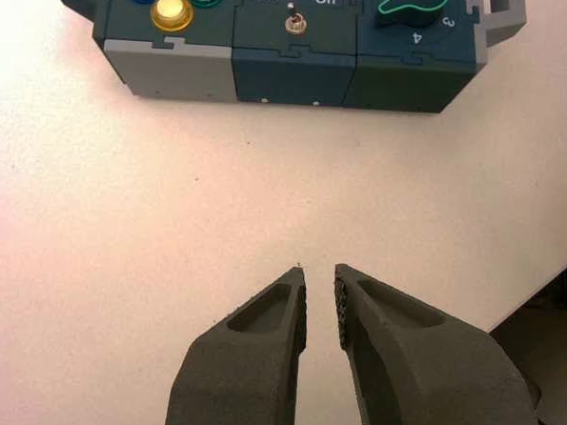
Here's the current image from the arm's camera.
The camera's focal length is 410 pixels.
Operator: Can you tell how far the spot at (556,206) is from the camera? Use millimetres. Format: JSON
Robot: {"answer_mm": 403}
Operator: I'd like the distance from the camera to the table @ (129,238). Use millimetres. Format: JSON
Robot: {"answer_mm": 382}
Operator: Camera distance of the spot at (380,216)? Use millimetres. Format: JSON
Robot: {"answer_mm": 394}
Operator: distance from camera to the spot at (136,327)? Use millimetres. Format: JSON
Robot: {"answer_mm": 367}
Operator: What depth does the camera see the spot at (457,155) at? Use millimetres. Format: JSON
Robot: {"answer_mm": 409}
Operator: Work out how far the spot at (451,14) is from the camera's viewpoint. Use millimetres. Format: JSON
Robot: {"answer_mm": 340}
Operator: What depth does the camera see the spot at (207,32) at? Use millimetres. Format: JSON
Robot: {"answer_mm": 328}
Operator: If I drew a straight line from the spot at (451,14) to the table @ (129,238), how long would it be? Use millimetres. Format: JSON
Robot: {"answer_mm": 343}
